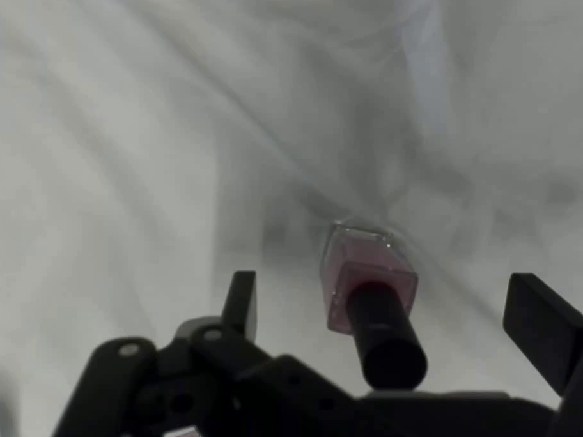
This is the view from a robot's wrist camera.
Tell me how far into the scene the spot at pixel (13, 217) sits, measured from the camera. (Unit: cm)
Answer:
approx. 19.3 cm
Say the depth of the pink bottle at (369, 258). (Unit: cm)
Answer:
approx. 16.4 cm
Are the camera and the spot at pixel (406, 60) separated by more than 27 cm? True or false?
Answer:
false
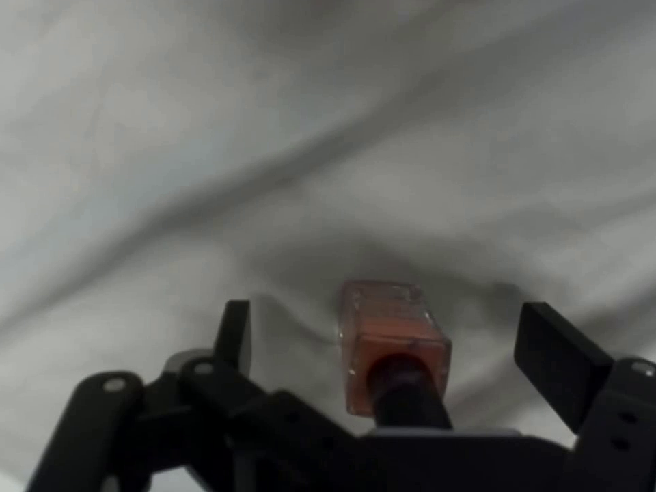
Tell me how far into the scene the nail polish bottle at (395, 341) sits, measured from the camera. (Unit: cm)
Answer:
approx. 13.2 cm
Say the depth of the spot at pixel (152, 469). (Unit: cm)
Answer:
approx. 11.2 cm
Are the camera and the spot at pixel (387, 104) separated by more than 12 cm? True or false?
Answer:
true
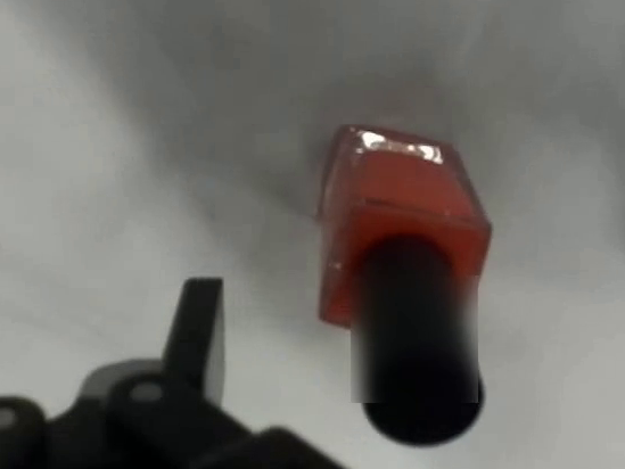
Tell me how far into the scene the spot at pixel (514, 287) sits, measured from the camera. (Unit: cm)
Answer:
approx. 20.0 cm
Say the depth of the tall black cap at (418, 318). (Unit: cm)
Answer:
approx. 12.7 cm
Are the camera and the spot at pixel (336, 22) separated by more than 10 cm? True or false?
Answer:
true
